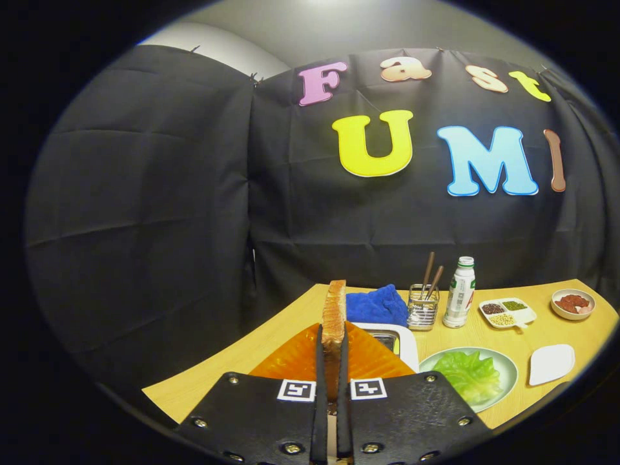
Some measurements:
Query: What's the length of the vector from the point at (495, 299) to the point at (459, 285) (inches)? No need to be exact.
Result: 11 in
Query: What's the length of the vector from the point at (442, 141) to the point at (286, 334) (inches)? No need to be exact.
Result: 34 in
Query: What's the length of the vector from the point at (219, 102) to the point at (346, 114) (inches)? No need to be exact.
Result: 25 in
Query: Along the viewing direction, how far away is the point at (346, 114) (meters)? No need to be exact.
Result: 0.75 m
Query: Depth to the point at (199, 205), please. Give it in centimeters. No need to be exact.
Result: 79 cm
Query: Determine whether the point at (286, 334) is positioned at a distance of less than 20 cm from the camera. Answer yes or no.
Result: no
